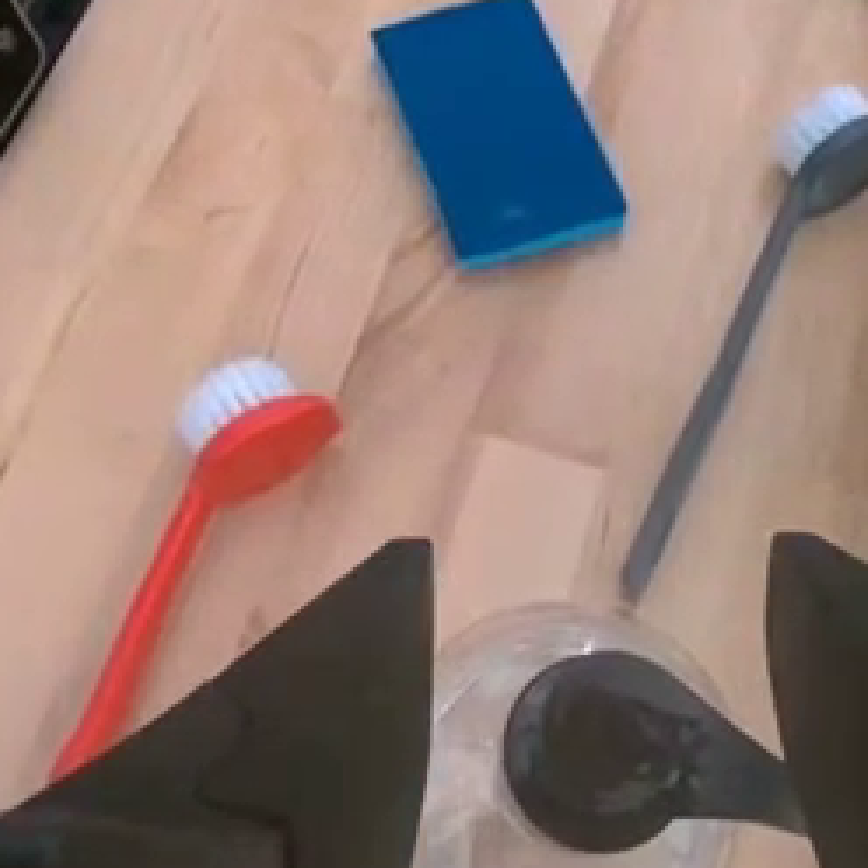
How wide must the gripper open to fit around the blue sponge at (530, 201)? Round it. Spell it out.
Six centimetres
